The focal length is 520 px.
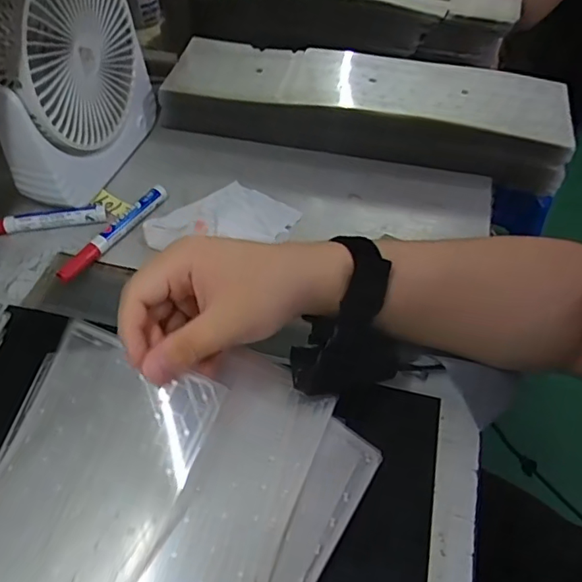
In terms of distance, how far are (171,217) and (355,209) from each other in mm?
185

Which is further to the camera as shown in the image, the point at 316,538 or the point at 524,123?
the point at 524,123

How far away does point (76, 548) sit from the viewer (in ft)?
0.880

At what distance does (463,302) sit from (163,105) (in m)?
0.411

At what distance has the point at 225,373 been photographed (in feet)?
1.143

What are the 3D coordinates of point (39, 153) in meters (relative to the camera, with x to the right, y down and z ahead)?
(-0.227, -0.124, 0.452)

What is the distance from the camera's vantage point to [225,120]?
0.593m

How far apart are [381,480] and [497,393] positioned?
0.390ft

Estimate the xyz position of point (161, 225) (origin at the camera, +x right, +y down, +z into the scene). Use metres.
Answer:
(-0.126, -0.064, 0.496)

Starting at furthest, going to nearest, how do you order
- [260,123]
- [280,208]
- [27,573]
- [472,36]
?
1. [472,36]
2. [260,123]
3. [280,208]
4. [27,573]

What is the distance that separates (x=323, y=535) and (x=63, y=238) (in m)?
0.366

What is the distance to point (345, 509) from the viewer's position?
0.321 metres

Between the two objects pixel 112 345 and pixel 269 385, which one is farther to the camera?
pixel 269 385

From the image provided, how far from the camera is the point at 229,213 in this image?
1.646 feet

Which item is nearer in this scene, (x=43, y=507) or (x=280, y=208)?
(x=43, y=507)

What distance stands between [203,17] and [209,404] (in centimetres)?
63.6

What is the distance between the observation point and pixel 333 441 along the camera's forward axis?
350 mm

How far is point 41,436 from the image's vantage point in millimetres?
299

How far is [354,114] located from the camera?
1.794 feet

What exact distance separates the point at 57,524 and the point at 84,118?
373 millimetres

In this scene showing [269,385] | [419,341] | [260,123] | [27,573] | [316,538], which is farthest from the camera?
[260,123]

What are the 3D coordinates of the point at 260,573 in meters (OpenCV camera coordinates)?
(-0.017, 0.153, 0.279)

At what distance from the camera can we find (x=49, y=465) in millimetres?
290
